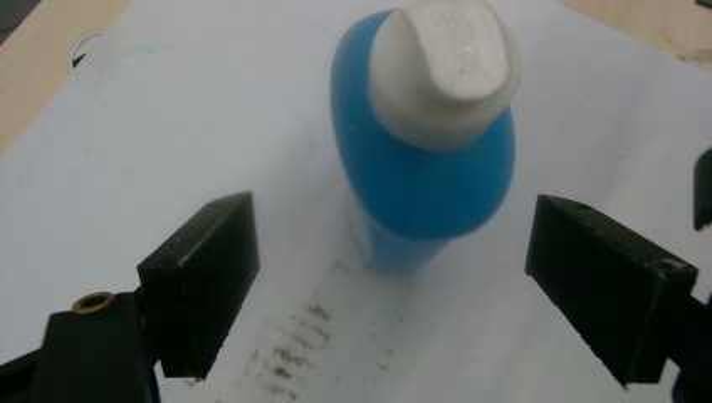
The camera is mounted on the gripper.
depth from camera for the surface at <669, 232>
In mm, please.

259 mm

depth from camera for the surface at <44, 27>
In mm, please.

323 mm

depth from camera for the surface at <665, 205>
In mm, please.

263 mm

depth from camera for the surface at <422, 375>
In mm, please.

238 mm

